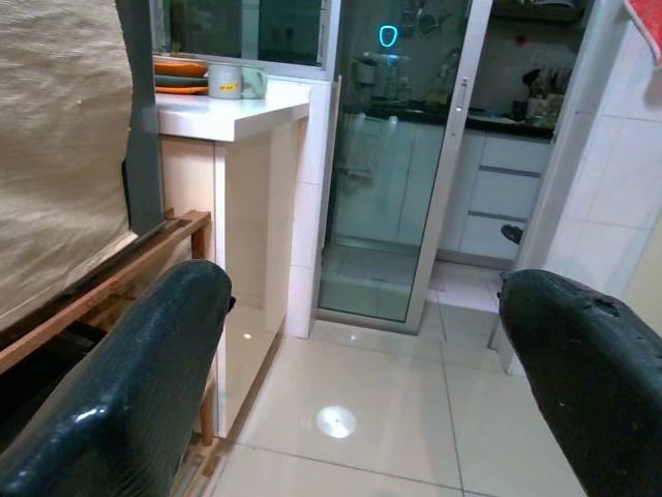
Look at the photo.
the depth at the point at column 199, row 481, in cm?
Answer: I'd say 86.9 cm.
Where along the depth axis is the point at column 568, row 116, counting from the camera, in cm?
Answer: Maybe 110.1 cm.
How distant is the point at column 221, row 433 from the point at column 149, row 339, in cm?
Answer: It's about 93.2 cm.
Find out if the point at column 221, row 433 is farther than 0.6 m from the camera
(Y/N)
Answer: Y
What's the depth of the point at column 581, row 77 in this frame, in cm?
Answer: Depth: 106.2 cm.
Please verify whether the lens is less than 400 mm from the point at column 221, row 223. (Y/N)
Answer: N
